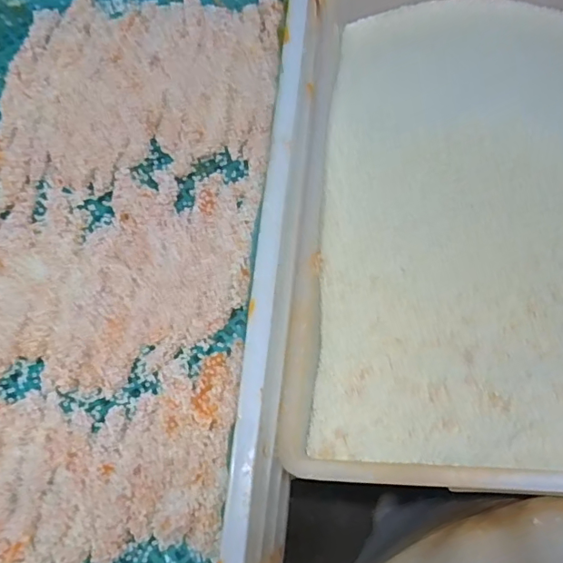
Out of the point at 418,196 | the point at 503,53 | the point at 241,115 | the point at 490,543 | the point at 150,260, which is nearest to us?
the point at 490,543

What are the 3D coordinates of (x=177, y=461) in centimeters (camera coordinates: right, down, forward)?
(-7.1, 12.9, 36.5)

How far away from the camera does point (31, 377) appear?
0.432 meters

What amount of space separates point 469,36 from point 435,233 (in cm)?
25.1

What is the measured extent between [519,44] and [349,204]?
11.44 inches

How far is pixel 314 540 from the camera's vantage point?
1.309 meters

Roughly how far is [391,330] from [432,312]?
0.161 feet

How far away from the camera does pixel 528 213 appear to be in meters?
0.526

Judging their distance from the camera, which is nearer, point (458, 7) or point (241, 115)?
point (241, 115)

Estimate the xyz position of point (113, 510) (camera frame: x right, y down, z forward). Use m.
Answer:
(-0.116, 0.164, 0.367)

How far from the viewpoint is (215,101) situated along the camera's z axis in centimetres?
50.0

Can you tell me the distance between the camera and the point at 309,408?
49.4 cm

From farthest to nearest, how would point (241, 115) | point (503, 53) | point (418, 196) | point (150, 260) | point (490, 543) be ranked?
point (503, 53), point (418, 196), point (241, 115), point (150, 260), point (490, 543)

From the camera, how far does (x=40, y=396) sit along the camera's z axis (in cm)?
41.8

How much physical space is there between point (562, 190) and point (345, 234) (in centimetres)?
22.9

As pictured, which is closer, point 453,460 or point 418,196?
point 453,460

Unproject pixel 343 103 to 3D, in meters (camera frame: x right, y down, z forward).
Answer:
(0.072, -0.189, 0.584)

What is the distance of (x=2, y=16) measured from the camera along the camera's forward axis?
1.965ft

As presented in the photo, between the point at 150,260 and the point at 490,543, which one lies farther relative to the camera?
the point at 150,260

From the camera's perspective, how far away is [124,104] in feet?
1.688

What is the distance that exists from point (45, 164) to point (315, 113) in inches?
9.94

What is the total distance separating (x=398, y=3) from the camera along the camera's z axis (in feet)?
2.250

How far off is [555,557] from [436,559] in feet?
0.301
